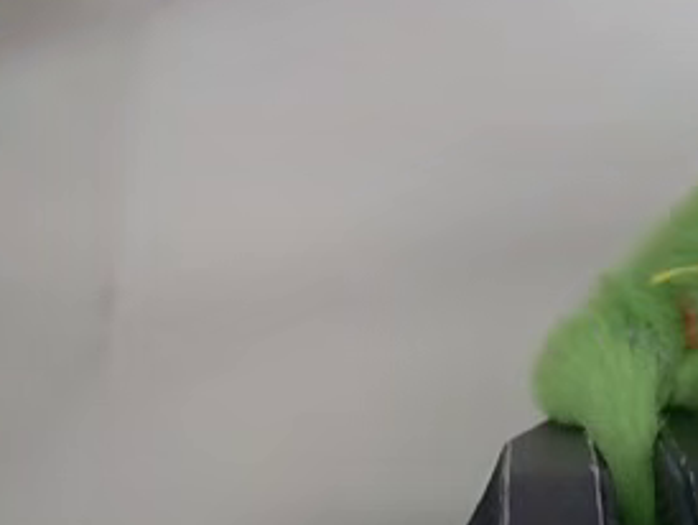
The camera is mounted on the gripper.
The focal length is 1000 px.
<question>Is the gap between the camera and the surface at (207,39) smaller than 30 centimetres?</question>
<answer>yes</answer>
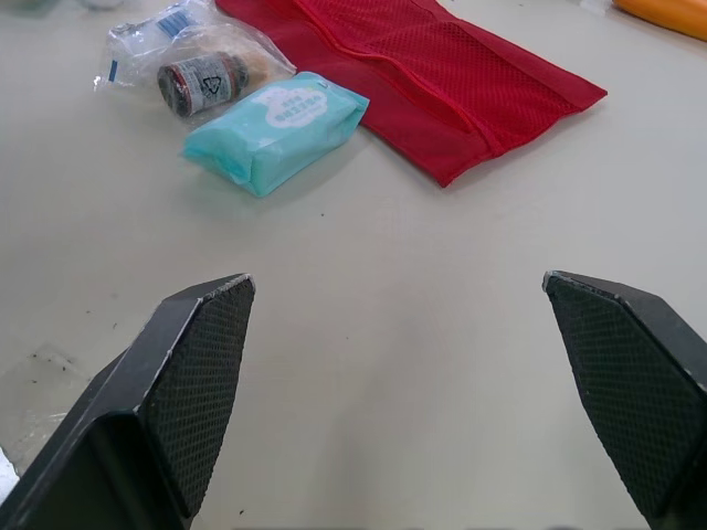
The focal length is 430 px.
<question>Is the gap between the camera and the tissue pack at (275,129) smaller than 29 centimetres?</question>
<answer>yes</answer>
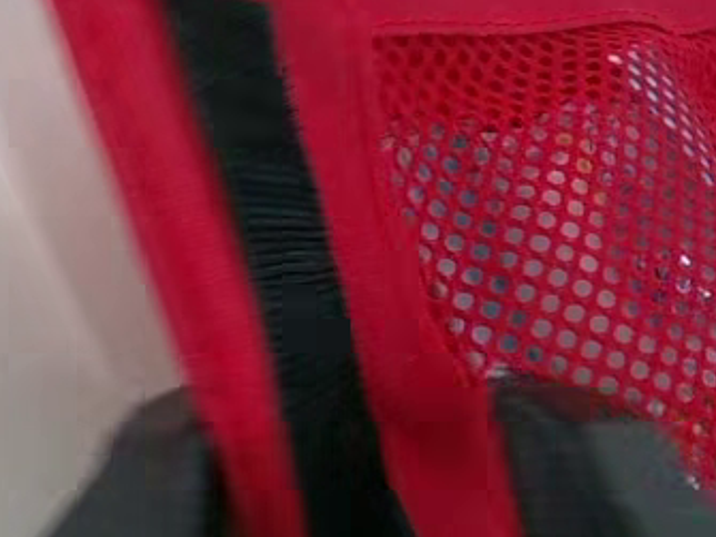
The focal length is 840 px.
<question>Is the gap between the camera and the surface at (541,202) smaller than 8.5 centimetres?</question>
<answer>no</answer>
